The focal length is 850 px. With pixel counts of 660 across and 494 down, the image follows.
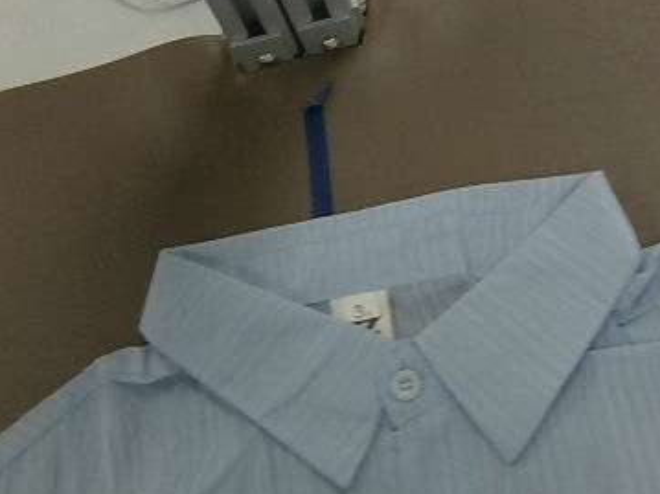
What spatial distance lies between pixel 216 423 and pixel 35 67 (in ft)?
1.194

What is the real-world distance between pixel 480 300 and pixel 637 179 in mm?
88

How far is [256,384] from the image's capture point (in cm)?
36.9

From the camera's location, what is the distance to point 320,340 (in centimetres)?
37.0

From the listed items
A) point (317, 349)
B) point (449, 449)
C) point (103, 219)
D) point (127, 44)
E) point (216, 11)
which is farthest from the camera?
point (127, 44)

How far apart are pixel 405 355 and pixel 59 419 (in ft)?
0.513

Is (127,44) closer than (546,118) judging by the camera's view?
No

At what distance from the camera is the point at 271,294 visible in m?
0.383

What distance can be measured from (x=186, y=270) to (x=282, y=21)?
4.95 inches

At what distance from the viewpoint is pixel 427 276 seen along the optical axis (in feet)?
1.212

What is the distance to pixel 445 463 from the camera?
337 millimetres

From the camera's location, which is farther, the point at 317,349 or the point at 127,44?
the point at 127,44

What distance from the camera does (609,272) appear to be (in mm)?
343

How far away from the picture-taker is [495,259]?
365 millimetres

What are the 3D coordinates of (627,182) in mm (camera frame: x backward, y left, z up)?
(-363, -131, 28)

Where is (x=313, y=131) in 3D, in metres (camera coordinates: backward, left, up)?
(-0.414, 0.008, 0.056)

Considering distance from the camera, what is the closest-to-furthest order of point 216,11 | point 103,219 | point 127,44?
point 216,11
point 103,219
point 127,44

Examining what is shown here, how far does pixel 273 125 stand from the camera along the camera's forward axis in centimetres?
42.1

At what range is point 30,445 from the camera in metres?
0.388

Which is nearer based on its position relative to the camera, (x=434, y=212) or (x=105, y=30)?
(x=434, y=212)

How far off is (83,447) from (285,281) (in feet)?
0.365

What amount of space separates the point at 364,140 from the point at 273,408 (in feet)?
0.434

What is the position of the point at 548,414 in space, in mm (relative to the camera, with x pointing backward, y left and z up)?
(-334, -87, -67)
